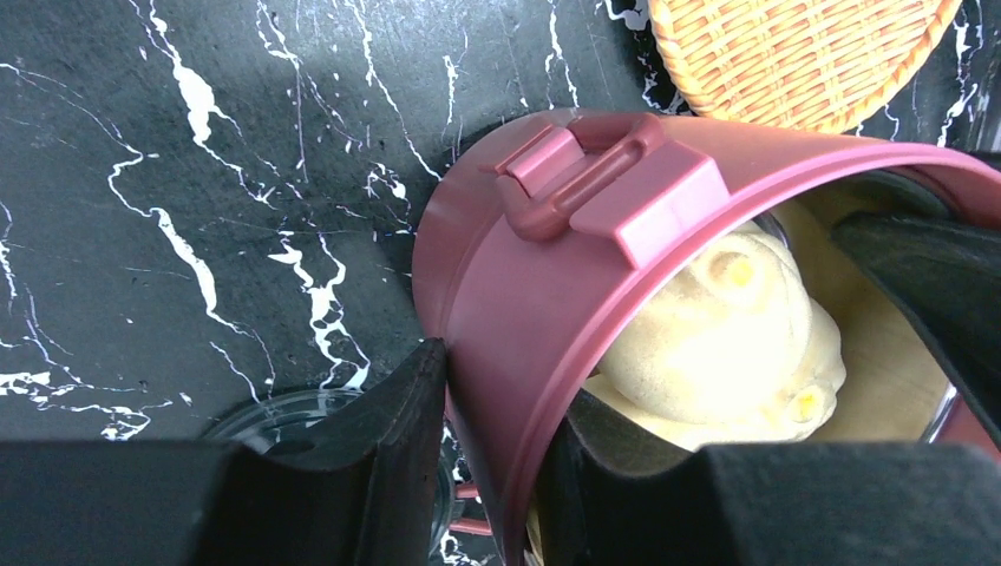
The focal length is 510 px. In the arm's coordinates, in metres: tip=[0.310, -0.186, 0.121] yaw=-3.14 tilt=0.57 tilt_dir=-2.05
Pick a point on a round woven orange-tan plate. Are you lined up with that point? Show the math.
Round woven orange-tan plate: pixel (790, 64)
Going straight down, the gripper lands at: (422, 246)
Error right in the image ≈ 0.181 m
Error up in the image ≈ 0.083 m
Image right, in the arm's axes = (cos(yaw), sin(yaw)) = (cos(-3.14), sin(-3.14)) = (-1.000, -0.002)
Image up, in the arm's axes = (-sin(yaw), cos(yaw)) = (0.002, -1.000)
Move = error right · image right + error up · image up = 0.181 · (-1.000, -0.002) + 0.083 · (0.002, -1.000) = (-0.181, -0.083) m
New position = tip + move = (0.310, -0.186) + (-0.181, -0.083) = (0.129, -0.269) m
Distance to move = √((-0.181)² + (-0.083)²) = 0.199 m
Lined up (within 0.02 m)? 0.199 ≥ 0.02, so no
